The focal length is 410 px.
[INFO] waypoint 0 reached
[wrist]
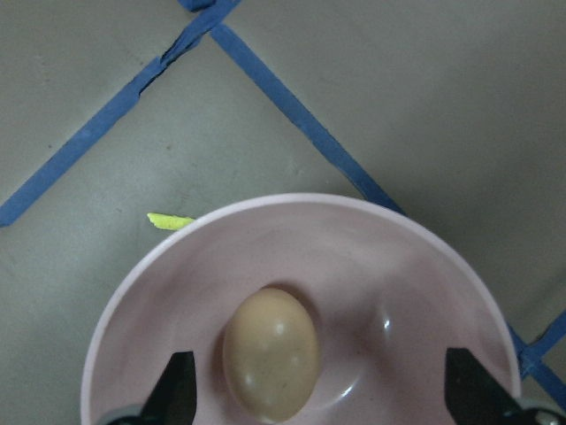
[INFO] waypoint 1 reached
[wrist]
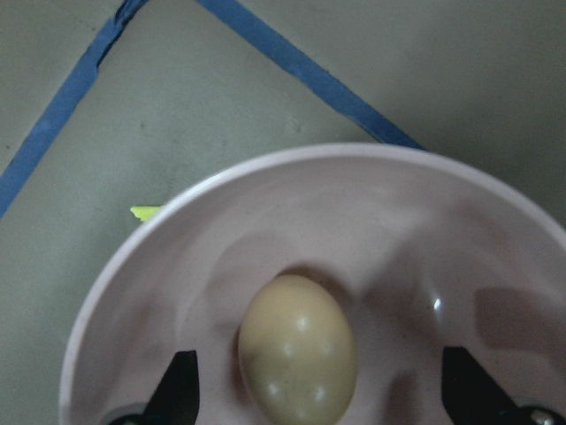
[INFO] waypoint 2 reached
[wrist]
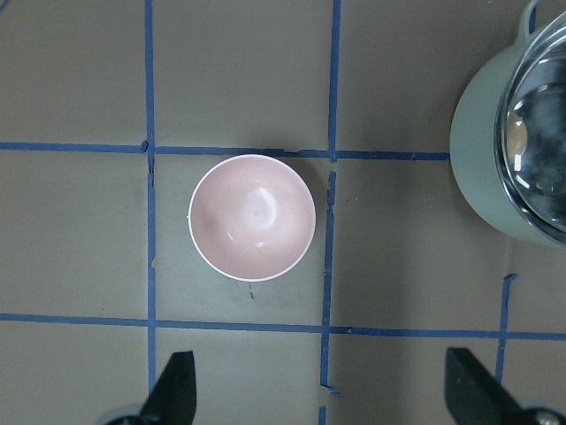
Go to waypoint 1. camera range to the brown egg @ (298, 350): 6 in.
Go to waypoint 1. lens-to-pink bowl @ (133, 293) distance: 5 in.
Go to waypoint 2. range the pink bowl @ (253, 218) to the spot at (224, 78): 7 in.
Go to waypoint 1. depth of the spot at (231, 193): 4 in.
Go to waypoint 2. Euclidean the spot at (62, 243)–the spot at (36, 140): 6 in.
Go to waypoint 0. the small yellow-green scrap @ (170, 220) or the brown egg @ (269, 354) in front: The brown egg.
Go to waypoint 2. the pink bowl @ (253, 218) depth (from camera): 21 in.
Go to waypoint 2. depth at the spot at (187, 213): 22 in.
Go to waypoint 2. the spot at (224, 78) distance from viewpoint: 21 in.
